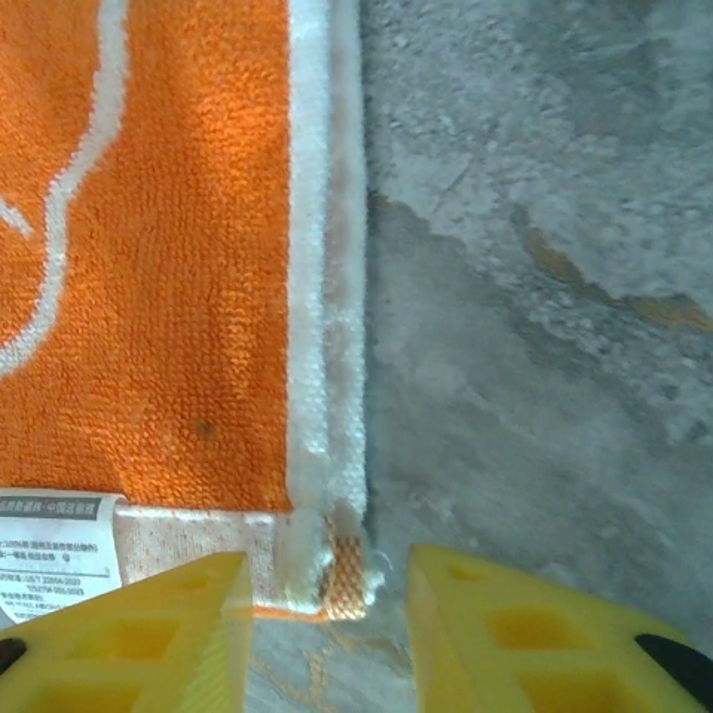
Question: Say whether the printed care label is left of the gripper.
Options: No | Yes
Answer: Yes

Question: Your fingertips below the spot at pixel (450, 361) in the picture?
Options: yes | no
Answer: yes

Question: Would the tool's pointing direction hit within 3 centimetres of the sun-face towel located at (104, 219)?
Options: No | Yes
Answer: No

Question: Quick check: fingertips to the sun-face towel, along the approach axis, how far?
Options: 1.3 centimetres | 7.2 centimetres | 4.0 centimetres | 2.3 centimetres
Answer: 4.0 centimetres

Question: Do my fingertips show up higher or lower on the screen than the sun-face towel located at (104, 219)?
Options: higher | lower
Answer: lower

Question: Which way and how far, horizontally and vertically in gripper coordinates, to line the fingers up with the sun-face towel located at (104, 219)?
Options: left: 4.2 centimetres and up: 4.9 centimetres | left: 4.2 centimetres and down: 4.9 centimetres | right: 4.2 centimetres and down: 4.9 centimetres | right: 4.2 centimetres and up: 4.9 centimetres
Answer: left: 4.2 centimetres and up: 4.9 centimetres

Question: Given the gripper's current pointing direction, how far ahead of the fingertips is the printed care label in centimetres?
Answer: 1.2 centimetres.

